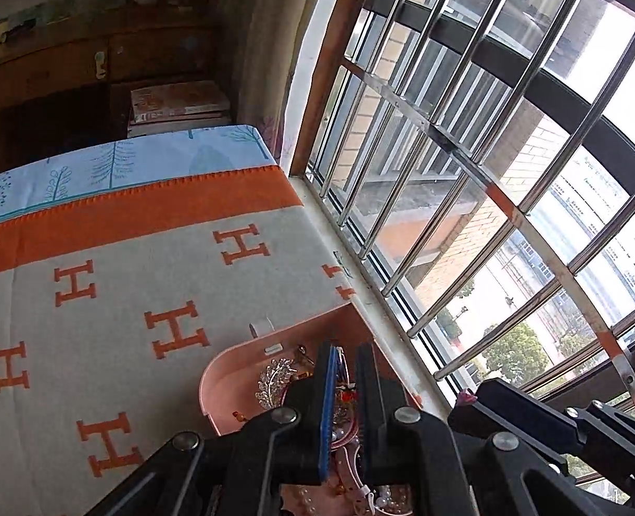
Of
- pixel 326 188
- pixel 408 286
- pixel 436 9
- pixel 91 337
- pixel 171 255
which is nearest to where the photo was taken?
pixel 91 337

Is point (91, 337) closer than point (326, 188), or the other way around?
point (91, 337)

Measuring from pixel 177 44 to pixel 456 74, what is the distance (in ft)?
2.589

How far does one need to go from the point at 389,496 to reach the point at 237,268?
0.234m

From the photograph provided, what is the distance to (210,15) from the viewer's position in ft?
2.558

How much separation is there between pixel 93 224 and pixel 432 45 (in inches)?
25.05

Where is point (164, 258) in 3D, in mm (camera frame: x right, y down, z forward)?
(-146, 0, 281)

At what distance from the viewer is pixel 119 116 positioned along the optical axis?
0.812 metres

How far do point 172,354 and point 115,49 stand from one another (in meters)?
0.929

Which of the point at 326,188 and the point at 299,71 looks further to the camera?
the point at 326,188

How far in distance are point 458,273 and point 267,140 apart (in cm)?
47.9

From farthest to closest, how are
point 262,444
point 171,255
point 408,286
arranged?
point 408,286
point 171,255
point 262,444

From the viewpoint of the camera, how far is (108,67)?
66.8cm

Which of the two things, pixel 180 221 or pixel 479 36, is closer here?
pixel 180 221

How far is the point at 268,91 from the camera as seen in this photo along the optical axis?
571 millimetres

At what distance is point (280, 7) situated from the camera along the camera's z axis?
451 mm

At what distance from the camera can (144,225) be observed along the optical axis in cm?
29.8

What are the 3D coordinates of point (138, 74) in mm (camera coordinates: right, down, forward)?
(-558, -552, 743)

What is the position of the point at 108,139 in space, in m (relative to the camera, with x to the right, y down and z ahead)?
(-0.713, -0.398, 0.857)

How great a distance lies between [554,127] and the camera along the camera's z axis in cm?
34.3

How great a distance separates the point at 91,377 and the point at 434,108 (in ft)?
2.069

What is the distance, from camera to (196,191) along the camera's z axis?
1.134 ft

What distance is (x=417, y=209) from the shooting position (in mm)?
654
